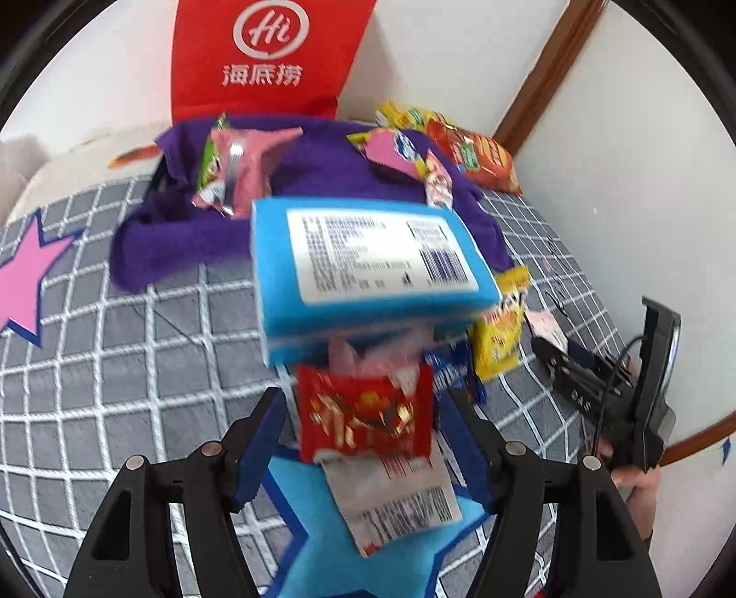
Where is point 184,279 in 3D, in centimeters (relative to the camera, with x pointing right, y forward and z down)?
(-12.8, 17.2, -2.9)

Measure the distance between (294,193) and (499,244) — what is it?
21.7cm

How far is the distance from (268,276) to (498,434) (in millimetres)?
118

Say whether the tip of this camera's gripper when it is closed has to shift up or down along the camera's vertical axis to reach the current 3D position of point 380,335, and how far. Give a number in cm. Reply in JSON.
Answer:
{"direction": "up", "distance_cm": 2.6}

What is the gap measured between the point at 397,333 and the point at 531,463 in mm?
117

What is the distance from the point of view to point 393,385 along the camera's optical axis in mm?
136

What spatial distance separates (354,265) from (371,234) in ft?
0.092

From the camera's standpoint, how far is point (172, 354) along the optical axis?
14.5cm

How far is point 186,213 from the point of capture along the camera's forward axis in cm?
19.5

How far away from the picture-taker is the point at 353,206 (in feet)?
0.557

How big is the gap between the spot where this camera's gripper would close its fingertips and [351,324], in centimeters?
3.6

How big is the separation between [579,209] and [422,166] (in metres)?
0.451

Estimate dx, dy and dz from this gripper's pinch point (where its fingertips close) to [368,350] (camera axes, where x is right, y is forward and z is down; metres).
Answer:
(0.003, 0.035, -0.016)

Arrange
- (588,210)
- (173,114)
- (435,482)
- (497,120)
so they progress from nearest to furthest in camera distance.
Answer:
(435,482)
(173,114)
(588,210)
(497,120)

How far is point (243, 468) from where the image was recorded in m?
0.067

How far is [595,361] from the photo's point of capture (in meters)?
0.224

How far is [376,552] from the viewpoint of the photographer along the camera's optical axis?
0.119 m

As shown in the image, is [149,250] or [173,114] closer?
[149,250]

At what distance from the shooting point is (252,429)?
0.081 metres

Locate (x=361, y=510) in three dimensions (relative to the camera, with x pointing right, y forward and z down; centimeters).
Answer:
(-0.1, 12.5, 10.1)

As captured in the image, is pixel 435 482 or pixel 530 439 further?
pixel 530 439

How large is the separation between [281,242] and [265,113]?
10.65 inches

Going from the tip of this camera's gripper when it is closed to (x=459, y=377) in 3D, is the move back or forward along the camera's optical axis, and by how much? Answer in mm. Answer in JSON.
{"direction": "forward", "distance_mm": 44}

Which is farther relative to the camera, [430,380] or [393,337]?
[393,337]

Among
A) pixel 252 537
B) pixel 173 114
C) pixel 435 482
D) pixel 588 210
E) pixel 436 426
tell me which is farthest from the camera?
pixel 588 210

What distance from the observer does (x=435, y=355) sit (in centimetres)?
17.5

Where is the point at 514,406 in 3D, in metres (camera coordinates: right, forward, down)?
(0.125, 0.202, 0.072)
